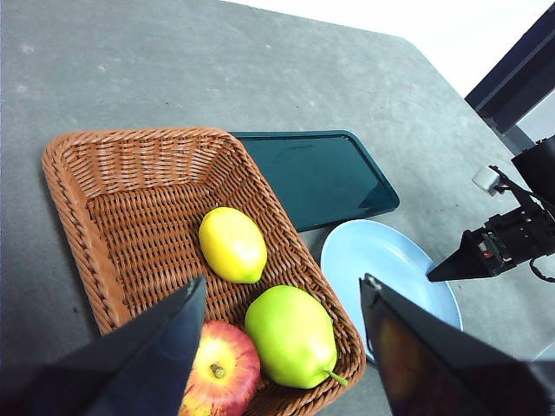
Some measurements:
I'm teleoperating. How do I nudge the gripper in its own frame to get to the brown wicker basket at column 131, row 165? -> Move the gripper 15.1 cm to the left, 2.6 cm down and 26.7 cm forward.
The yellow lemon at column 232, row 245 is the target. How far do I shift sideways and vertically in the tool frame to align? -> To center the yellow lemon at column 232, row 245 on the tool axis, the gripper moves 4.6 cm to the left and 8.1 cm down.
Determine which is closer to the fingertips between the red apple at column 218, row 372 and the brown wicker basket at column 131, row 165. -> It would be the red apple.
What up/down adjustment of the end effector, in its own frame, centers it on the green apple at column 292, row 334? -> Offset is 12.6 cm down.
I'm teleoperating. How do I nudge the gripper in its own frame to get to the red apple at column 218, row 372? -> The TCP reaches the red apple at column 218, row 372 after a tool-frame translation of 4.4 cm to the left, 12.5 cm down and 9.6 cm forward.
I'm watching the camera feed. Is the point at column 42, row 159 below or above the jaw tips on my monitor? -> The point at column 42, row 159 appears above the jaw tips in the image.
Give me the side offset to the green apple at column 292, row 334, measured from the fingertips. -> Looks like 0.7 cm to the right.
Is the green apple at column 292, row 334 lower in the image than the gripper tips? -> Yes.
